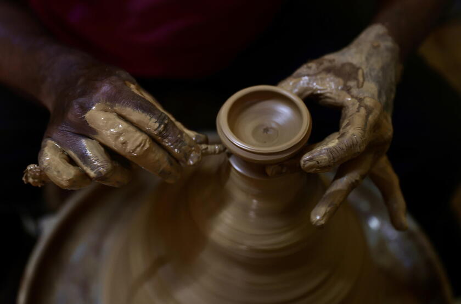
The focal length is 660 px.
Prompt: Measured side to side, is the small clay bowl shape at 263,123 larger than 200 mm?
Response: No.

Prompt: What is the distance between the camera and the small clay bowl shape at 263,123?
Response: 565 mm.

